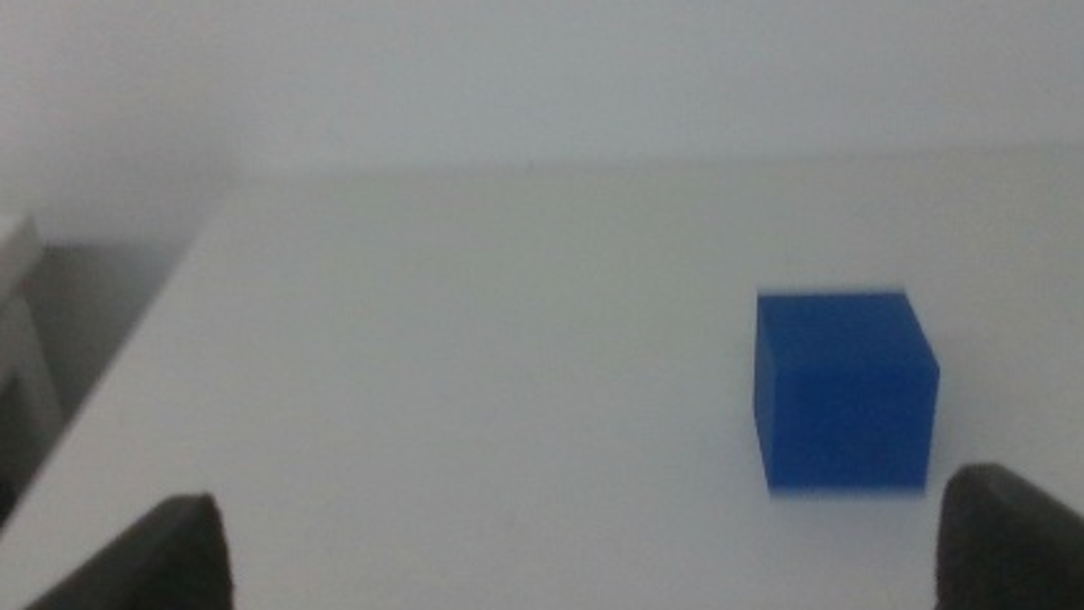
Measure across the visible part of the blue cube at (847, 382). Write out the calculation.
True size ≈ 6.8 cm
Edge pixels: (847, 292), (847, 490)
Size in pixels = 490 - 292 = 198 px
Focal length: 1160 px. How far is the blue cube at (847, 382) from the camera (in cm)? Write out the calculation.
Distance = focal length × true size / size in pixels = 1160 × 6.8 / 198 = 39.8 cm
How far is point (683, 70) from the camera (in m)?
0.63
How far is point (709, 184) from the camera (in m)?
0.63
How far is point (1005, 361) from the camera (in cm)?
45.9
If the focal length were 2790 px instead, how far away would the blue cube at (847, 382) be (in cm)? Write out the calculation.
Distance = focal length × true size / size in pixels = 2790 × 6.8 / 198 = 95.8 cm
